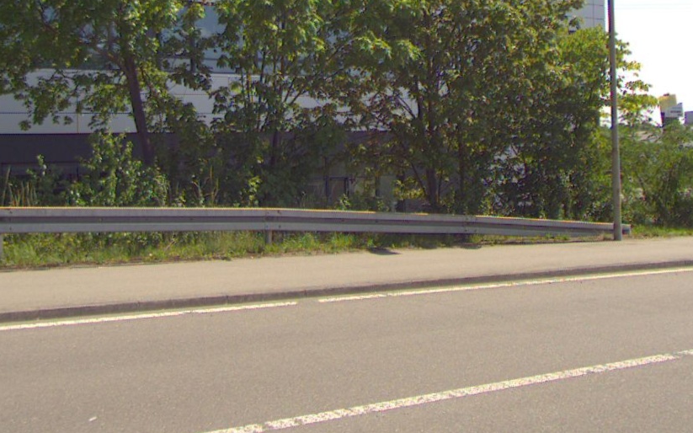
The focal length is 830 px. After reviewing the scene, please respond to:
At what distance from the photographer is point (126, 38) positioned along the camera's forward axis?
12.2m

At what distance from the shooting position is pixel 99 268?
9.91 meters

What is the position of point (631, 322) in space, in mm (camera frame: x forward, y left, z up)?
(8258, -2610, -931)

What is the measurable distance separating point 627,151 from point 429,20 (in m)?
5.34

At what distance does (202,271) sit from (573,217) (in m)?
8.80

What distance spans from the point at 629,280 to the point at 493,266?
65.0 inches

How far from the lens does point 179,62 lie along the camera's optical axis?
1468 cm

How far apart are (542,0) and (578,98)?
215 cm

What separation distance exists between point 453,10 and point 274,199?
481cm

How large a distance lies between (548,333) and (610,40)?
12.3m

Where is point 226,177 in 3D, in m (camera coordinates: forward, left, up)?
(13.39, 1.97, 0.61)

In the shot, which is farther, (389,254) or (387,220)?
(387,220)

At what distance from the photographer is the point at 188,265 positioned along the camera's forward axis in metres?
10.4

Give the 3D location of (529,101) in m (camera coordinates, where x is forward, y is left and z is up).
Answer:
(17.62, -3.69, 2.30)

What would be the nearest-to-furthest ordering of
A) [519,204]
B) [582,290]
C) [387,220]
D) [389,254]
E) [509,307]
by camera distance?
[509,307] → [582,290] → [389,254] → [387,220] → [519,204]

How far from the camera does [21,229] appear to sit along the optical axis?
35.4ft

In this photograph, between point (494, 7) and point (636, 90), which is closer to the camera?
point (494, 7)

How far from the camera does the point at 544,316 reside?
842 centimetres

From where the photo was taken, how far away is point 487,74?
16882 millimetres

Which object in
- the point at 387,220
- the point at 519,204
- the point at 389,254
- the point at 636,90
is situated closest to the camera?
the point at 389,254

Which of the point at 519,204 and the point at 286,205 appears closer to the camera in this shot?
the point at 286,205

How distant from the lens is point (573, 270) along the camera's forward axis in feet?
38.9

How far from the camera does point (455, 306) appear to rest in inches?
349
